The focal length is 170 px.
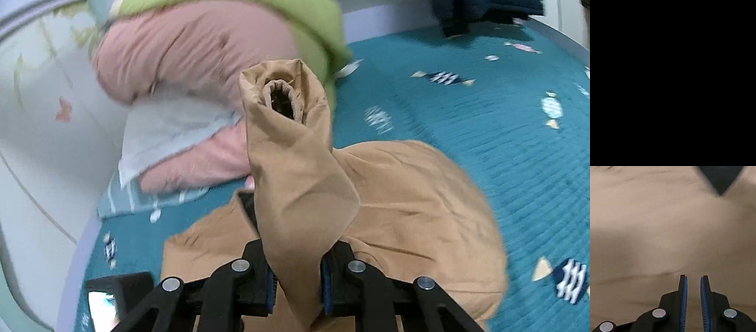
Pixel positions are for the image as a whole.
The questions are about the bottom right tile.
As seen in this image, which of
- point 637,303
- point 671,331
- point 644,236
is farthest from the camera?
point 644,236

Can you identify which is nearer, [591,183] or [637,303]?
[637,303]

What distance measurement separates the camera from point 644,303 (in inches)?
6.08

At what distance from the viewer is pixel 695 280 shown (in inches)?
6.48

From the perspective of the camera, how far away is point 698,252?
6.98 inches

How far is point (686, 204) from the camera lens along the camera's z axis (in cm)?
19.6

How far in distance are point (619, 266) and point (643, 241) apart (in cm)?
3.7

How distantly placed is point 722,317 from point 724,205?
0.519 ft

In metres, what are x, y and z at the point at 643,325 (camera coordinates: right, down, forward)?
(-0.013, 0.032, 0.065)

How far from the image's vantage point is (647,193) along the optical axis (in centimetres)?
19.9

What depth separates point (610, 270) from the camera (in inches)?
6.46

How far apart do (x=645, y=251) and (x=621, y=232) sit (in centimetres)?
3.6

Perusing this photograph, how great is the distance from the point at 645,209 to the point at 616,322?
0.127m

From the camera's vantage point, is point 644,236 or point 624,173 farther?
point 624,173

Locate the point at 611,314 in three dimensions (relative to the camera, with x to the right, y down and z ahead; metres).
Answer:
(-0.061, 0.064, 0.148)

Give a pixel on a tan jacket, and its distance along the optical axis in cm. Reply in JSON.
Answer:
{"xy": [665, 226], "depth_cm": 18.7}

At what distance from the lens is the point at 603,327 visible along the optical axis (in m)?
0.063

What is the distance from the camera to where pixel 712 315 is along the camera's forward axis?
7.2 centimetres
